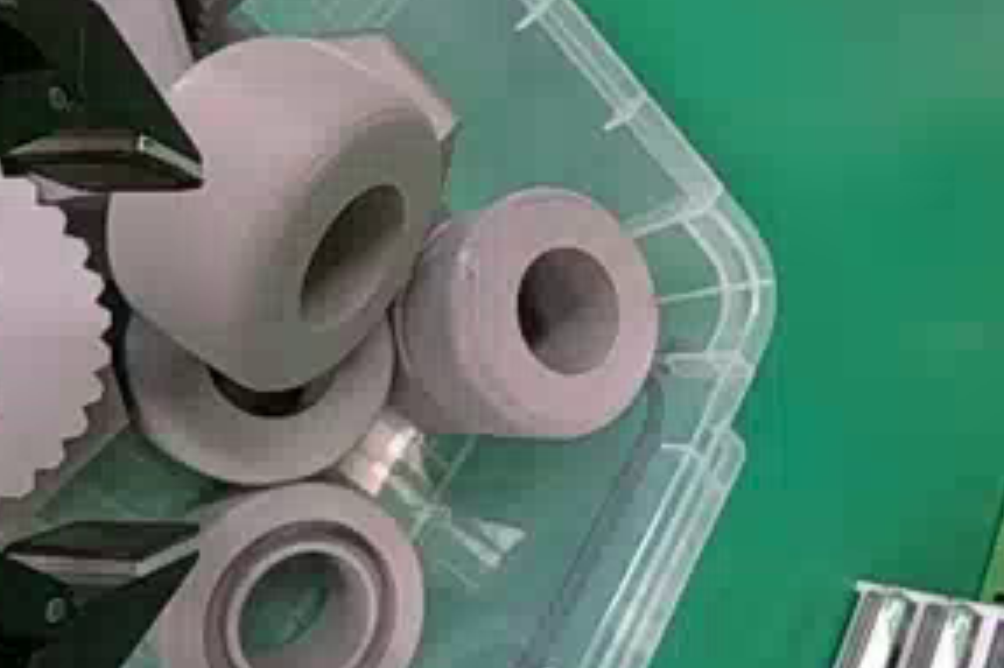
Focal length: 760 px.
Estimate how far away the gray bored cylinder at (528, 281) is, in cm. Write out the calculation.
Actual size: about 9.3 cm
Edge pixels: (523, 436), (532, 192)
Apparent size = sqrt((532 - 523)^2 + (436 - 192)^2) = 244 px
Depth = focal length * actual size / apparent size = 760 * 9.3 / 244 = 29.0 cm
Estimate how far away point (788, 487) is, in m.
0.513
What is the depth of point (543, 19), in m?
0.257
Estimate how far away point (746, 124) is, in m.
0.522
